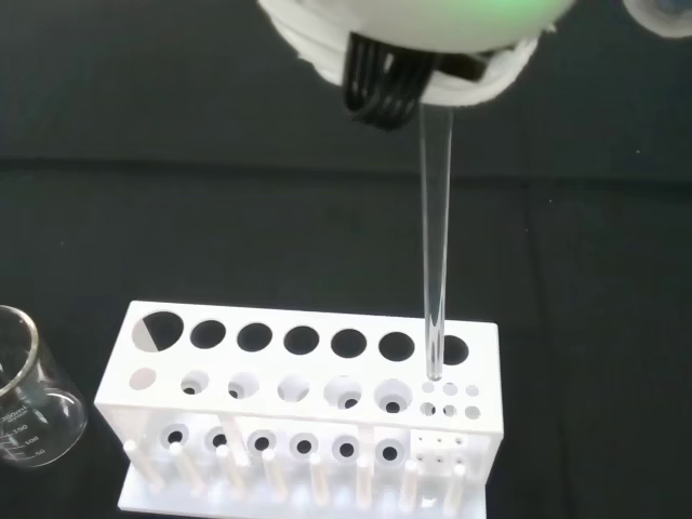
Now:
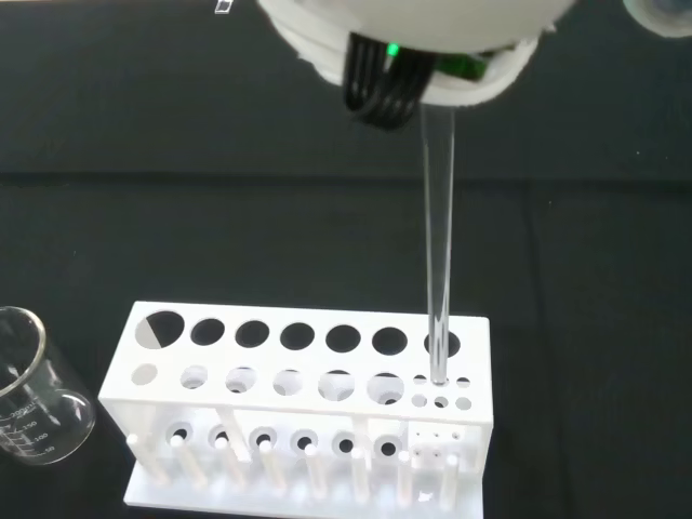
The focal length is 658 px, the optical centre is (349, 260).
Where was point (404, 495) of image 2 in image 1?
[409, 502]
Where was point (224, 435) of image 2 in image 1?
[223, 439]
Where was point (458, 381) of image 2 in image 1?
[467, 389]
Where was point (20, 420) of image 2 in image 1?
[10, 424]
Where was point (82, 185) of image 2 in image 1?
[70, 174]
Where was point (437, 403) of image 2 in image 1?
[445, 412]
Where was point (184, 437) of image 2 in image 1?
[180, 440]
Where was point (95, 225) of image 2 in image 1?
[84, 216]
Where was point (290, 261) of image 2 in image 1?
[287, 257]
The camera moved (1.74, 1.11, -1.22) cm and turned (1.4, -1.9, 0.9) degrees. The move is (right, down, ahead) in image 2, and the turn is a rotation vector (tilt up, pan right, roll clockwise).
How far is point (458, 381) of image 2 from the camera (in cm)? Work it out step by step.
Same point in image 1: (467, 389)
Lens distortion: small
With the camera's turn undone = (467, 389) rotated by (-1.4, 1.9, -0.9) degrees = (492, 405)
Parallax in x = 492 - 458 = 34 px
Pixels from centre = 492 - 349 = 143 px
Depth = (focal length * move right - pixels from centre * move ahead) / parallax = (658 * 1.74 - 143 * (-1.22)) / 34 = (1144.92 - (-174.46)) / 34 = 1319.38 / 34 = 38.8 cm
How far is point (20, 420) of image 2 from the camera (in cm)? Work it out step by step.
Same point in image 1: (10, 424)
Lens distortion: small
With the camera's turn undone = (10, 424) rotated by (-1.4, 1.9, -0.9) degrees = (38, 443)
Parallax in y = 443 - 420 = 23 px
Pixels from centre = 443 - 260 = 183 px
Depth = (focal length * move down - pixels from centre * move ahead) / parallax = (658 * 1.11 - 183 * (-1.22)) / 23 = (730.38 - (-223.26)) / 23 = 953.64 / 23 = 41.5 cm
